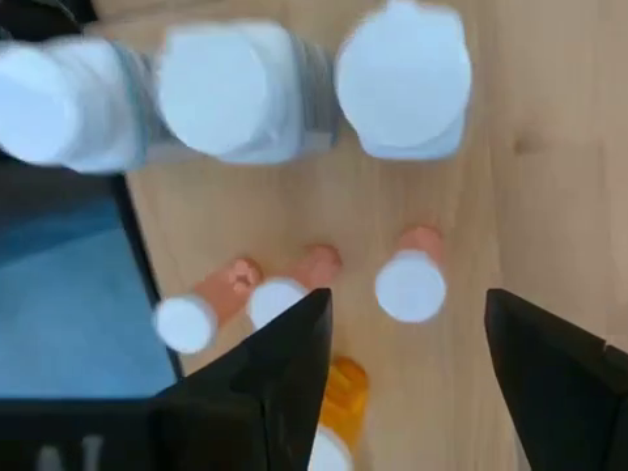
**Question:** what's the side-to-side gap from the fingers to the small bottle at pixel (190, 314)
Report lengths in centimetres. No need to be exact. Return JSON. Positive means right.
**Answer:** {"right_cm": -9}

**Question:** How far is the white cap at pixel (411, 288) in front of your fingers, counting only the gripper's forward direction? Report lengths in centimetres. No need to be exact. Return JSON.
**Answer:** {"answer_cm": 5}

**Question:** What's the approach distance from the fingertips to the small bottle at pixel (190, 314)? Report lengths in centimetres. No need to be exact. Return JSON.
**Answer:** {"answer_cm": 6}

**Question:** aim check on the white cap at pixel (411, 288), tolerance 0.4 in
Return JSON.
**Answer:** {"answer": false}

